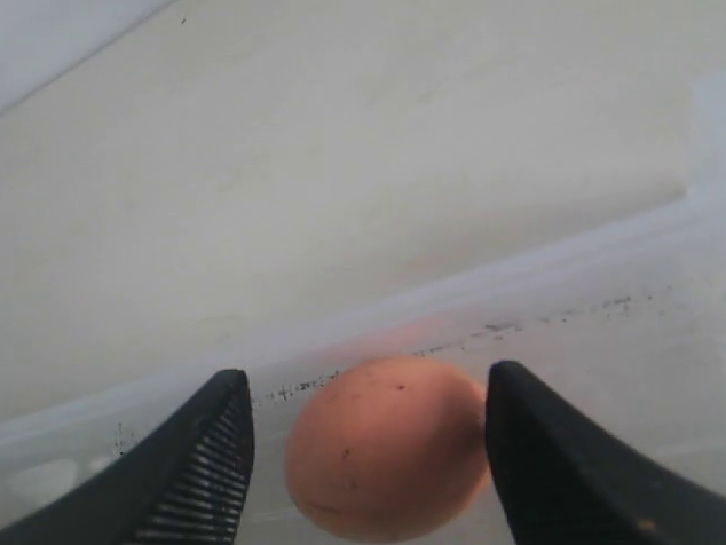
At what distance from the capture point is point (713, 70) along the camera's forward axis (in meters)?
0.157

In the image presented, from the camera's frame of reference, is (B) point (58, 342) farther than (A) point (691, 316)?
Yes

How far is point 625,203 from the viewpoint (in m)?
0.163

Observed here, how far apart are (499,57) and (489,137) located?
0.091 feet

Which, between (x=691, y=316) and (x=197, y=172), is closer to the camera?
(x=691, y=316)

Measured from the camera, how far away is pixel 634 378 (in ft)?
0.512

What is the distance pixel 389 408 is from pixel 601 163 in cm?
9.9

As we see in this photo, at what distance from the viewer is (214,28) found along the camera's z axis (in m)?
0.246

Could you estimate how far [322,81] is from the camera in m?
0.216

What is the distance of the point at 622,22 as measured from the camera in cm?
17.0

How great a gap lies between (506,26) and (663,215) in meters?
0.080

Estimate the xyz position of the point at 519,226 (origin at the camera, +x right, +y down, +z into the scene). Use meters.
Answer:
(0.048, -0.014, 0.175)

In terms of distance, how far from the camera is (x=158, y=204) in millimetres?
244

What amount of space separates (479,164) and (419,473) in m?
0.103

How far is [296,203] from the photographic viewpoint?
213mm

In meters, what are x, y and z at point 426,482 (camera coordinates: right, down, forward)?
(0.013, 0.044, 0.120)

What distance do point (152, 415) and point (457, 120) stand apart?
162 millimetres

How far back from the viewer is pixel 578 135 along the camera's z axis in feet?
0.561

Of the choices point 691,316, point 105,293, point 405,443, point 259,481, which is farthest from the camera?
point 105,293

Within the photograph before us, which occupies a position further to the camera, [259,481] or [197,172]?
[197,172]

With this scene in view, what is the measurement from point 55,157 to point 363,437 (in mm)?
236

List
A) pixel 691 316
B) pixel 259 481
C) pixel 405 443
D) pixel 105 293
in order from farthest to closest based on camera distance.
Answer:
pixel 105 293, pixel 691 316, pixel 405 443, pixel 259 481

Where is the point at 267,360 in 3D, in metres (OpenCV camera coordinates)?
(-0.035, 0.032, 0.207)
